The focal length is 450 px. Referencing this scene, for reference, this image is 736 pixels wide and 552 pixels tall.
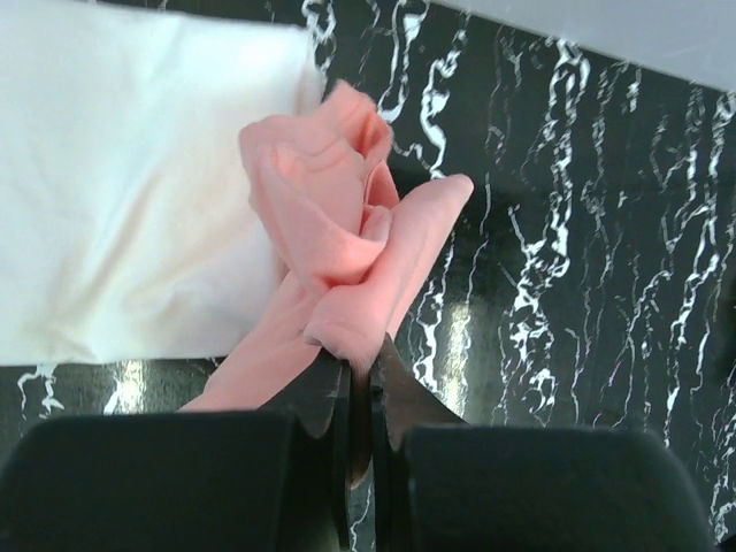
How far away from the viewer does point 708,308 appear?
0.51 metres

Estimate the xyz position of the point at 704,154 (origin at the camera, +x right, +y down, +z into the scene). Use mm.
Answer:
(361, -135, 478)

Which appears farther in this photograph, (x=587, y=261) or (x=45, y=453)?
(x=587, y=261)

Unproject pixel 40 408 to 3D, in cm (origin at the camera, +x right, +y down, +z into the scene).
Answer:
(-22.6, 8.8, 30.4)

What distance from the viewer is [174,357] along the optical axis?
314 millimetres

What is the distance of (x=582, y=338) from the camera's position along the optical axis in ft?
1.49

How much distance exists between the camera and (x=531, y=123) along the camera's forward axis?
0.40 m

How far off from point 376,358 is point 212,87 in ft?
0.81

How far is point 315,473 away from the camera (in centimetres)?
4.8

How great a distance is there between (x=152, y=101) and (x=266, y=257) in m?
0.12

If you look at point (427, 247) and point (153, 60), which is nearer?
point (427, 247)

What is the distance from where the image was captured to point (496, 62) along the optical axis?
384mm

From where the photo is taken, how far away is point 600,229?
1.456 ft

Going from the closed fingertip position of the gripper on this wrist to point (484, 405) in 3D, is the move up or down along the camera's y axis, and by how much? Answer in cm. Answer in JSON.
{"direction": "down", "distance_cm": 9.9}

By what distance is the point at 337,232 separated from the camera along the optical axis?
147 mm

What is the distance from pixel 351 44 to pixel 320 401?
1.081ft

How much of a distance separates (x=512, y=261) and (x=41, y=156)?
0.36 meters

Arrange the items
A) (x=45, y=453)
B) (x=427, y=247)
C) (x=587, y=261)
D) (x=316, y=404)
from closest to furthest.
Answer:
(x=45, y=453) → (x=316, y=404) → (x=427, y=247) → (x=587, y=261)

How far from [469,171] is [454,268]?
85mm

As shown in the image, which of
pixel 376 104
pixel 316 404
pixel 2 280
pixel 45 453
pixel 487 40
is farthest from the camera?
pixel 487 40

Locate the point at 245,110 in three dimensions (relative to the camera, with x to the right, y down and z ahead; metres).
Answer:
(-0.081, -0.111, 0.293)

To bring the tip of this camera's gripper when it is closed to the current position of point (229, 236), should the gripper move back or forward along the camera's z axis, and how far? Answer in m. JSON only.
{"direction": "forward", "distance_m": 0.148}

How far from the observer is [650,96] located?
44.4cm

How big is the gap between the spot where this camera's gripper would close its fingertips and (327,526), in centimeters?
8.8

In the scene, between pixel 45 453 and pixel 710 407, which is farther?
pixel 710 407

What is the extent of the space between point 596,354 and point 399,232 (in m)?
0.38

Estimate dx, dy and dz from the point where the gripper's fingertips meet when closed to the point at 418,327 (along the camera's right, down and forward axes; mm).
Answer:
(44, 22, 242)
